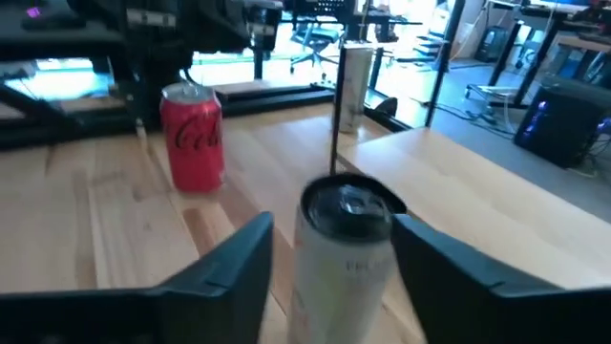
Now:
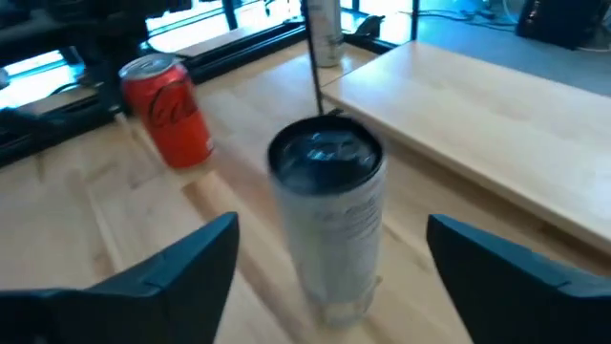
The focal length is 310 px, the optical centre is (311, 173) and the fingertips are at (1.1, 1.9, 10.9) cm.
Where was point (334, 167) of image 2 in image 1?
[360, 221]
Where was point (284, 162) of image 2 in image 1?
[313, 208]
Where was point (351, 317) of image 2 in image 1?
out of view
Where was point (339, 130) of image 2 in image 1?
[365, 188]
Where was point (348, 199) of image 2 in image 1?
[370, 252]
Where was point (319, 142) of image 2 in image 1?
[347, 196]
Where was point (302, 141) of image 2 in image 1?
[333, 192]
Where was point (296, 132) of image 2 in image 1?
[328, 182]
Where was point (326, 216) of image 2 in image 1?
[350, 265]
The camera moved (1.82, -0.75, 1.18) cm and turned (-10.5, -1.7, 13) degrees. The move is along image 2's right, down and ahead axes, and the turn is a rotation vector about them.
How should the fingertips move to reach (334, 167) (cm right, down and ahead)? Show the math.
Match in image 1: (360, 221)
Lens distortion: small
With the camera's turn undone = (360, 221) rotated by (10.5, 1.7, -13) degrees = (372, 151)
Shift in x = 372 − 334 = 38 px
Pixels from centre = 372 − 311 = 61 px
Depth = (focal length × move right − pixels from centre × move ahead) ÷ shift = (310 × 1.82 − 61 × 1.18) ÷ 38 = (564.2 − 71.98) ÷ 38 = 492.22 ÷ 38 = 13.0 cm
Right of the camera = (x − centre x) × depth ÷ focal length = (334 − 311) × 13.0 ÷ 310 = 1.0 cm
Down from the camera = (y − centre y) × depth ÷ focal length = (167 − 173) × 13.0 ÷ 310 = -0.3 cm
From the fingertips = (right, down, depth) − fingertips = (1.0, -0.3, 13.0) − (1.1, 1.9, 10.9) = (-0.1, -2.2, 2.1) cm
Between the fingers? no
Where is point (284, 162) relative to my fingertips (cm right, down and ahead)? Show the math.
Match in image 1: (313, 208)
Lens distortion: small
With the camera's turn undone = (313, 208) rotated by (10.5, 1.7, -13) degrees = (324, 149)
Shift in x = 324 − 284 = 40 px
Pixels from centre = 324 − 311 = 13 px
Depth = (focal length × move right − pixels from centre × move ahead) ÷ shift = (310 × 1.82 − 13 × 1.18) ÷ 40 = (564.2 − 15.34) ÷ 40 = 548.86 ÷ 40 = 13.7 cm
Right of the camera = (x − centre x) × depth ÷ focal length = (284 − 311) × 13.7 ÷ 310 = -1.2 cm
Down from the camera = (y − centre y) × depth ÷ focal length = (162 − 173) × 13.7 ÷ 310 = -0.5 cm
From the fingertips = (right, down, depth) − fingertips = (-1.2, -0.5, 13.7) − (1.1, 1.9, 10.9) = (-2.3, -2.4, 2.8) cm
Between the fingers? no
